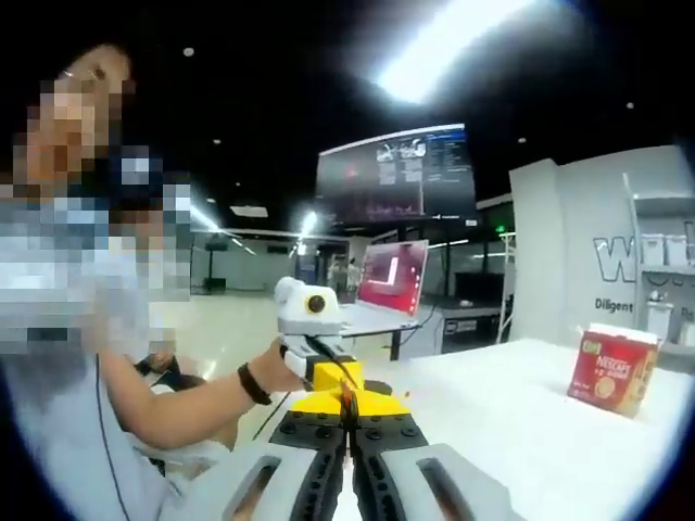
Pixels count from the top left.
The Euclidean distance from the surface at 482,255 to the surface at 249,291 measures 15 feet.
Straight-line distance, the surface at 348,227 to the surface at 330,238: 14 feet.
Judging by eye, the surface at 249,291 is 16 feet from the camera.
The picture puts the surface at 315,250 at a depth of 16 feet.
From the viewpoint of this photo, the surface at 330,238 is 16 feet away.
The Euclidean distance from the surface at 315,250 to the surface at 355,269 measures 3 feet.
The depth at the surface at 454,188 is 2 feet.
